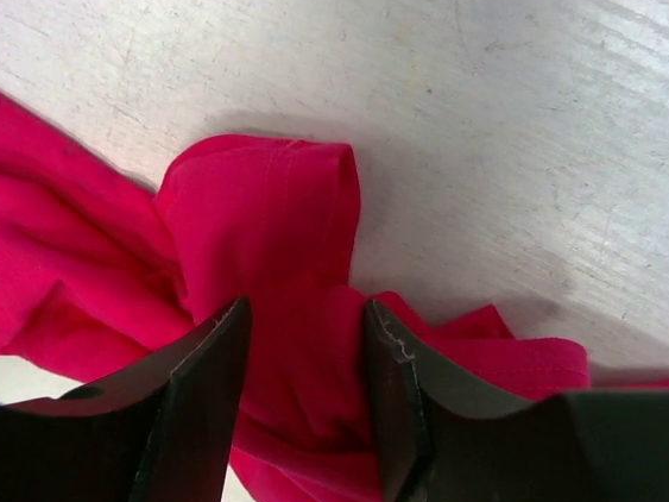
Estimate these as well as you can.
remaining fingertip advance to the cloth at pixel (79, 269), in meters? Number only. 0.031
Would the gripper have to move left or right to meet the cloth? left
